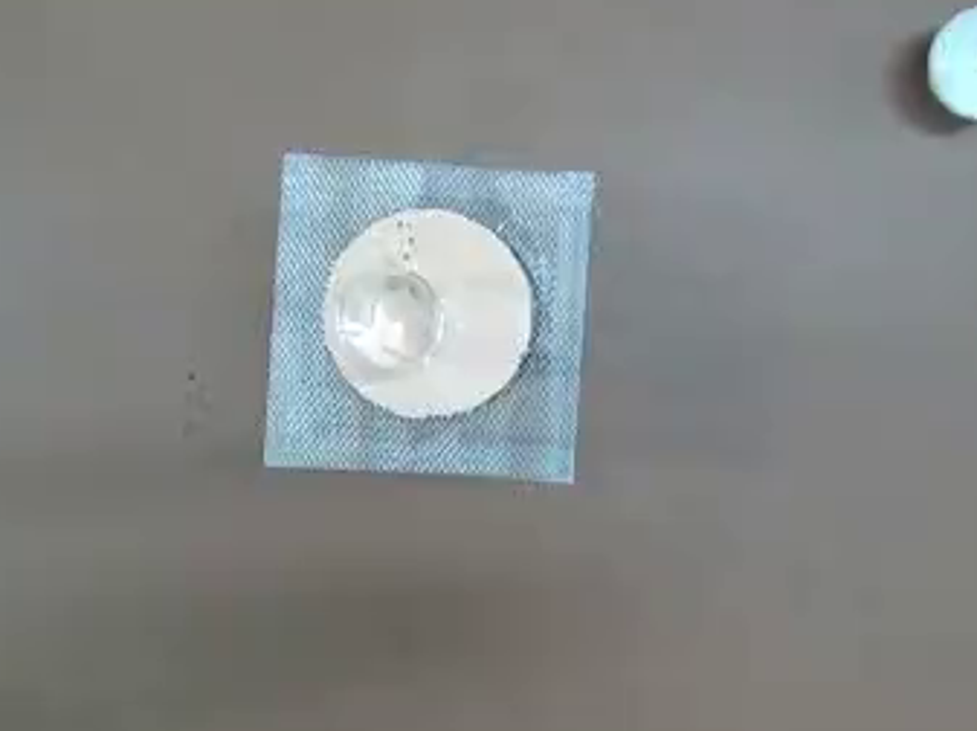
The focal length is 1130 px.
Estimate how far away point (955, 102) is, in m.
0.535
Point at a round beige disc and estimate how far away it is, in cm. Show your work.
Location: (430, 294)
Endpoints: (323, 313), (531, 313)
Size in the image = 531 - 323 = 208 px
Physical size ≈ 8.3 cm
Depth = focal length · physical size / size in the image = 1130 · 8.3 / 208 = 45.1 cm
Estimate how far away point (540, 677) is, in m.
0.592
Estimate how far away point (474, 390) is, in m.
0.448
